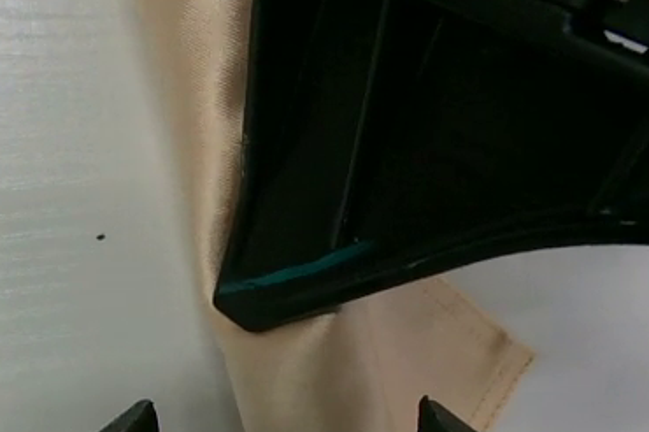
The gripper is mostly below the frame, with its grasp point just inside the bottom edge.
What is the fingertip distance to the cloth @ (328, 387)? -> About 1.4 cm.
